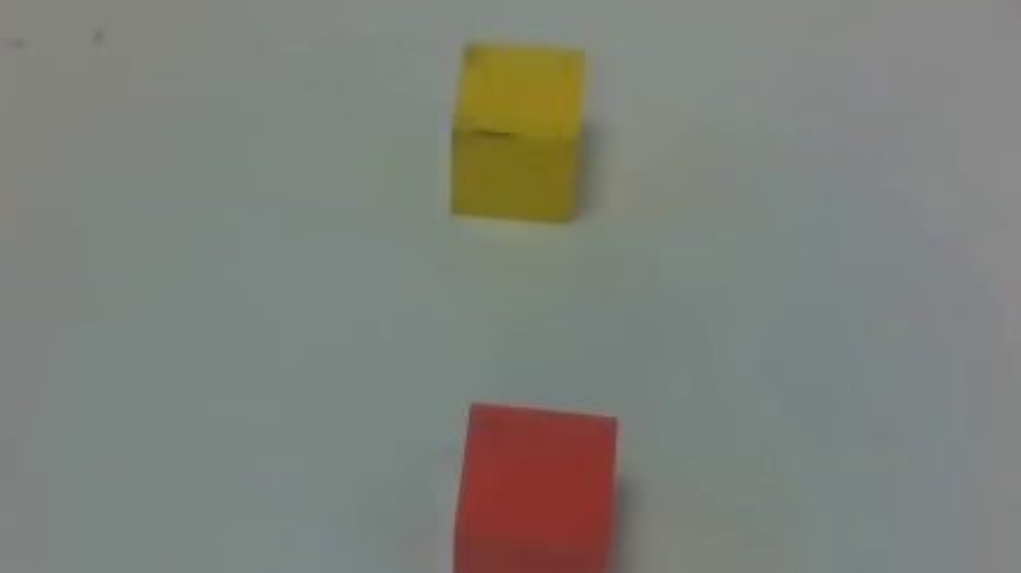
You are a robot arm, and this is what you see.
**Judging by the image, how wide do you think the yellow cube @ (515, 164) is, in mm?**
38

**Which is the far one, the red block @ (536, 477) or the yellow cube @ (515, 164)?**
yellow cube

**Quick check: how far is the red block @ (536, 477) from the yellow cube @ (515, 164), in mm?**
130

